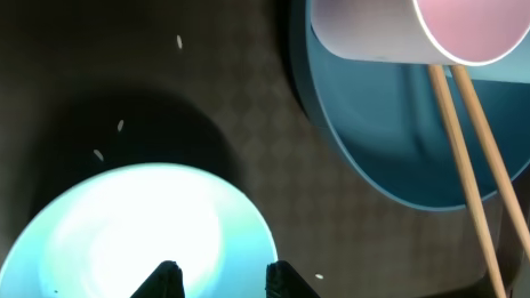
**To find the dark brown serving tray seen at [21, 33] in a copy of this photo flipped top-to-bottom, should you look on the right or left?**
left

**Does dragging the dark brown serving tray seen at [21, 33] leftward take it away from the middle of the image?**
yes

